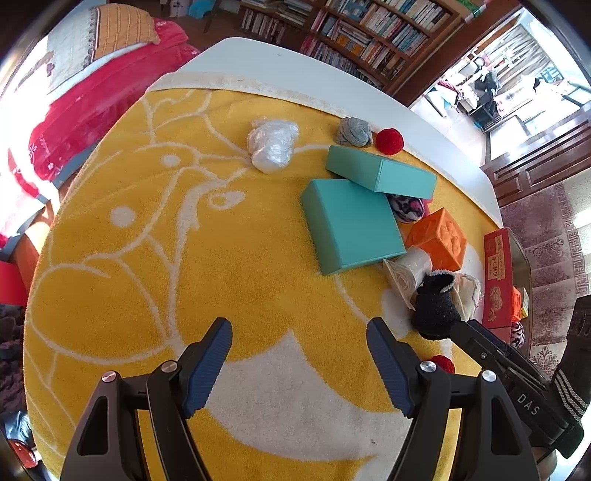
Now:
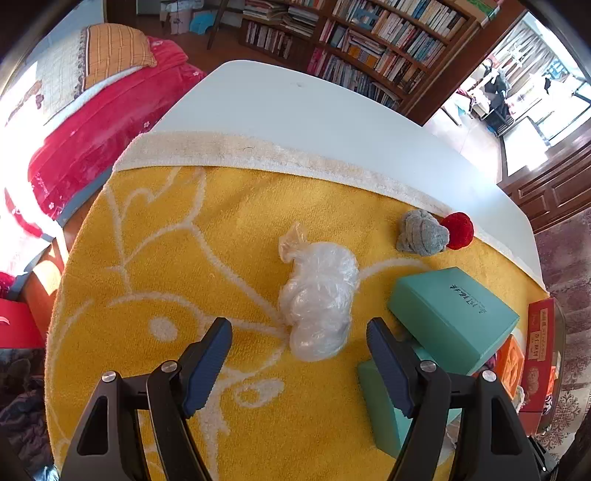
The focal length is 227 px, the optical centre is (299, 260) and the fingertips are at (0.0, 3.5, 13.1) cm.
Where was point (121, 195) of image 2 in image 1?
[153, 102]
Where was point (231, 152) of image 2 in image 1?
[228, 82]
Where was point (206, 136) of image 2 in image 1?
[212, 74]
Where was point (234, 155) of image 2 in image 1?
[230, 84]
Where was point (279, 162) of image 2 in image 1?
[258, 89]
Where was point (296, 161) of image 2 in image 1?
[269, 89]
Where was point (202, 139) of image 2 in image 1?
[210, 76]
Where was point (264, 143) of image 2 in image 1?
[249, 78]
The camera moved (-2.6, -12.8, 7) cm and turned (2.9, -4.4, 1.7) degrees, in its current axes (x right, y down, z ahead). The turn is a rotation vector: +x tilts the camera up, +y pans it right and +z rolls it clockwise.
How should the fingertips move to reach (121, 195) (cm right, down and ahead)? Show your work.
Same point in image 1: (153, 102)
Lens distortion: too large to triangulate
Estimated depth ≈ 13.7 cm
Right of the camera ≈ -14.4 cm
Down from the camera ≈ -5.2 cm
Offset = (right, down, depth) - fingertips = (-14.4, -5.2, 13.7) - (0.0, 3.5, 13.1) = (-14.4, -8.7, 0.6) cm
Between the fingers? no
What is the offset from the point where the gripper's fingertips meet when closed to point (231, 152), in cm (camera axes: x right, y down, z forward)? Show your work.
Same point in image 1: (228, 82)
Lens distortion: too large to triangulate
Estimated depth ≈ 16.6 cm
Right of the camera ≈ -5.6 cm
Down from the camera ≈ -8.8 cm
Offset = (right, down, depth) - fingertips = (-5.6, -8.8, 16.6) - (0.0, 3.5, 13.1) = (-5.6, -12.3, 3.5) cm
Between the fingers? no
